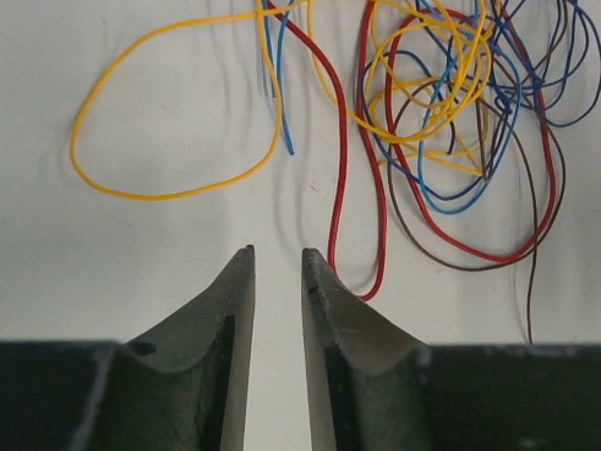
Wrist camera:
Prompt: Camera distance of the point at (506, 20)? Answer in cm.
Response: Approximately 29.0 cm

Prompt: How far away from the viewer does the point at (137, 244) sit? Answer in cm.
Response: Approximately 19.6 cm

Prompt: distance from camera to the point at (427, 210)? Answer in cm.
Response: Approximately 27.1 cm

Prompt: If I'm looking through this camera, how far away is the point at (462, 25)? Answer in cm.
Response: Approximately 25.2 cm

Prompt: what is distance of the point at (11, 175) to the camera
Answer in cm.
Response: Approximately 17.2 cm

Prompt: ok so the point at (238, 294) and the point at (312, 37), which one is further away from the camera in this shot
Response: The point at (312, 37)

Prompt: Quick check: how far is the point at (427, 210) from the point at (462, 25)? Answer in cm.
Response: Approximately 10.1 cm

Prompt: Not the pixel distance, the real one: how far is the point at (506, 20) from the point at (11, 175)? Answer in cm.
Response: Approximately 28.3 cm

